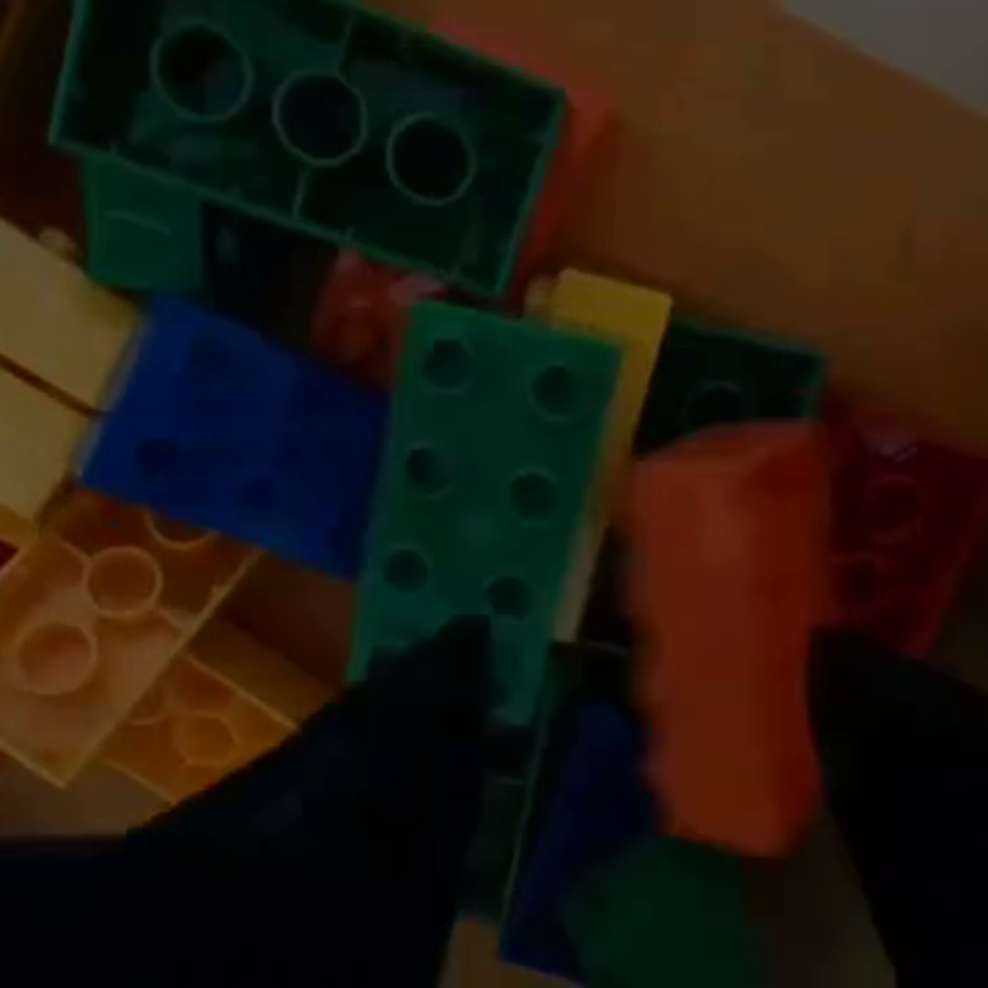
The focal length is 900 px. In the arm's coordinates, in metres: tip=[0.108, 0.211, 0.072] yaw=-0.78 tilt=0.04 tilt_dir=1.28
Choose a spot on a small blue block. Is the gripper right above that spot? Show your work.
Small blue block: pixel (240, 434)
Spot straight below the gripper: (645, 545)
Offset right in the image ≈ -0.066 m
Offset up in the image ≈ 0.017 m
Image right, in the arm's axes = (cos(yaw), sin(yaw)) = (cos(-0.78), sin(-0.78)) = (0.711, -0.703)
Image up, in the arm's axes = (-sin(yaw), cos(yaw)) = (0.703, 0.711)
Move = offset right × image right + offset up × image up = -0.066 × (0.711, -0.703) + 0.017 × (0.703, 0.711) = (-0.035, 0.058) m
Goal = tip + move = (0.108, 0.211) + (-0.035, 0.058) = (0.073, 0.269) m
Distance to move = √((-0.035)² + 0.058²) = 0.068 m
Lined up (within 0.02 m)? 0.068 ≥ 0.02, so no
